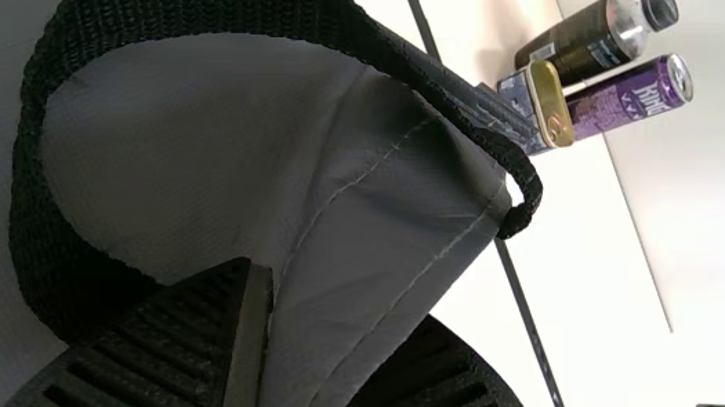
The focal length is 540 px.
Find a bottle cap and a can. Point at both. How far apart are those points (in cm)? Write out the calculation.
Bottle cap: pixel (659, 4), depth ≈ 54.0 cm
Can: pixel (656, 87), depth ≈ 55.0 cm
Offset in the image plane ≈ 8.1 cm
Depth offset = 55.0 - 54.0 = 1.0 cm
Distance = √(offset in the image plane² + depth offset²) = √(8.1² + 1.0²) = 8.2 cm
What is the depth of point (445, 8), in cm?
60.1
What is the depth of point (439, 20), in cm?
59.2
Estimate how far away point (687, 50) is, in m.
0.67
